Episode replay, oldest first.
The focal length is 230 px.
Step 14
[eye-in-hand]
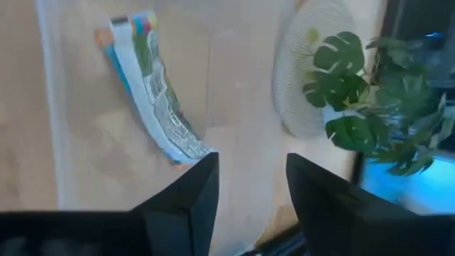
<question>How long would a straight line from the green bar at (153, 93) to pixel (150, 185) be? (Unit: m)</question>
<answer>around 0.084 meters</answer>
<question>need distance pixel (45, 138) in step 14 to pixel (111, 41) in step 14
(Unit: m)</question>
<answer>around 0.081 meters</answer>
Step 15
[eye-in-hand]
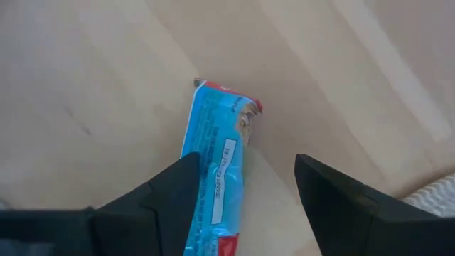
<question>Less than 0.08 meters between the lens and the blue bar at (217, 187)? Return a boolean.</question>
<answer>false</answer>
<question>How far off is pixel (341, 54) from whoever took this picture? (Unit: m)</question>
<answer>around 0.122 meters</answer>
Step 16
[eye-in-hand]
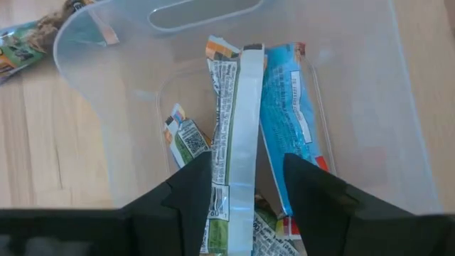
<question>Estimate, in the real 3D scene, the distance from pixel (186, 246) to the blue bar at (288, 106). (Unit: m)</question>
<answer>around 0.089 meters</answer>
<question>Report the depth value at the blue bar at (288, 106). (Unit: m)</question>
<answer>around 0.126 meters</answer>
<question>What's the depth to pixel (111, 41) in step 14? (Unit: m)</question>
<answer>around 0.166 meters</answer>
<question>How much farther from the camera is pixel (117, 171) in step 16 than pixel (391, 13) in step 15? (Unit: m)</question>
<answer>0.059 meters</answer>
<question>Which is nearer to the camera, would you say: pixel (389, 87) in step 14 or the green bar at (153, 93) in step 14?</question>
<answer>the green bar at (153, 93) in step 14</answer>
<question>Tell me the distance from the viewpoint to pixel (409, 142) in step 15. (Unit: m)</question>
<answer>around 0.125 meters</answer>
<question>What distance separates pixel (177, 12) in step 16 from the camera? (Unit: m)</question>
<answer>around 0.174 meters</answer>
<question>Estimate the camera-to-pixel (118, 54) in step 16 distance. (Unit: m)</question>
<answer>around 0.185 meters</answer>
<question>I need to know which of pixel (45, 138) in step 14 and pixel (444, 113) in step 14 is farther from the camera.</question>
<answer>pixel (444, 113) in step 14</answer>
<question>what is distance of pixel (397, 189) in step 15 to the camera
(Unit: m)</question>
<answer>around 0.127 meters</answer>
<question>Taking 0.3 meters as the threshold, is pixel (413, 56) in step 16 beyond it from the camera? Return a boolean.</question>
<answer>false</answer>
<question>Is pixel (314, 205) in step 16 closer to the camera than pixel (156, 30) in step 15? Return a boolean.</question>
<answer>true</answer>
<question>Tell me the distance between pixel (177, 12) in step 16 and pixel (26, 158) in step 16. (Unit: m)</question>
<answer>around 0.174 meters</answer>
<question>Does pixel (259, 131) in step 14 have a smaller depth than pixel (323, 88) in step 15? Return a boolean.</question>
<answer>false</answer>
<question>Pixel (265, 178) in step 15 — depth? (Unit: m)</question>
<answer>around 0.130 meters</answer>
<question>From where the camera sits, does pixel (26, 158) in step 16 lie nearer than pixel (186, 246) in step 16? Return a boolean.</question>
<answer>false</answer>
